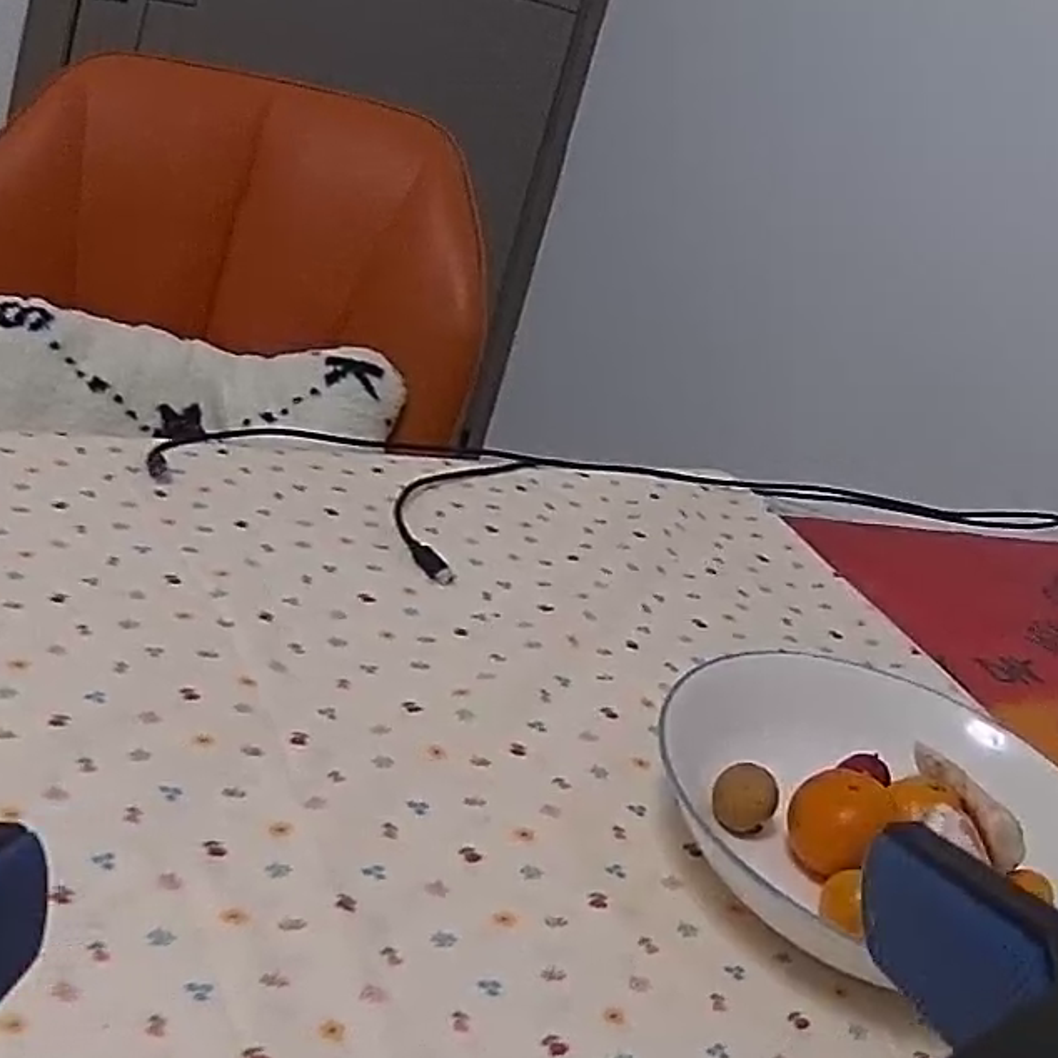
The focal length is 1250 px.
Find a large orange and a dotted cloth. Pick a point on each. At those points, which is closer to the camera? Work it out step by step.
Large orange: at (838, 813), depth ~ 42.7 cm
Dotted cloth: at (384, 896), depth ~ 38.5 cm
Compare the depths: 38.5 < 42.7
Closer: dotted cloth
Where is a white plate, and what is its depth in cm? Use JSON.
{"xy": [791, 716], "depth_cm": 50.9}
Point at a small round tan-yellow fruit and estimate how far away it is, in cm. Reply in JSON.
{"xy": [745, 791], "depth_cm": 44.7}
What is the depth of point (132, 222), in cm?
101.9
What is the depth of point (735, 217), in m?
1.57
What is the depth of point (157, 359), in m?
0.96
